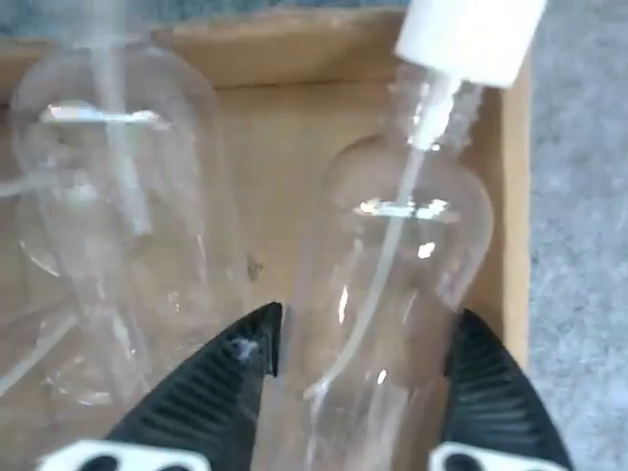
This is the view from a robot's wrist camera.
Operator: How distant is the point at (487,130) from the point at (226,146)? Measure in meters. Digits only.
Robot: 0.076
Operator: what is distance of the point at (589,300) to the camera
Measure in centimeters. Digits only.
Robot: 13.7
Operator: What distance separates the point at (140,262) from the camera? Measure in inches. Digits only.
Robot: 5.4
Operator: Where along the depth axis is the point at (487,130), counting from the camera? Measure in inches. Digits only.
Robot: 4.0
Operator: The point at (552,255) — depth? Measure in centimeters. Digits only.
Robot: 13.5
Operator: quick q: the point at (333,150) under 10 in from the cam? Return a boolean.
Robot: true
